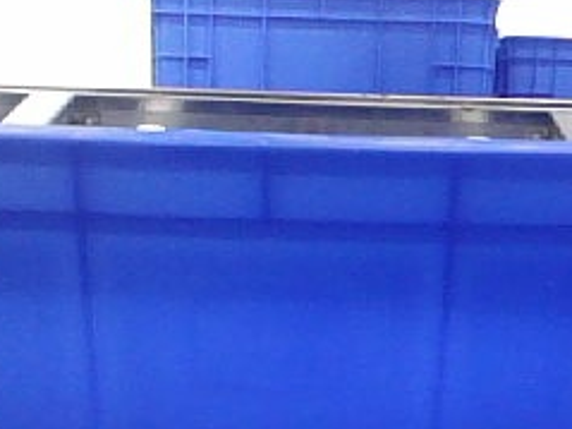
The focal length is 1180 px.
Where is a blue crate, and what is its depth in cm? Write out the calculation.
Pixel: (242, 41)
Endpoints: (155, 36), (494, 47)
Apparent size = sqrt((494 - 155)^2 + (47 - 36)^2) = 339 px
Real size ≈ 42.8 cm
Distance from the camera = focal length * real size / apparent size = 1180 * 42.8 / 339 = 149.0 cm
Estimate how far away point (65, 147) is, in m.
0.426
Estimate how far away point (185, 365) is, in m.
0.464
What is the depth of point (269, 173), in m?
0.429
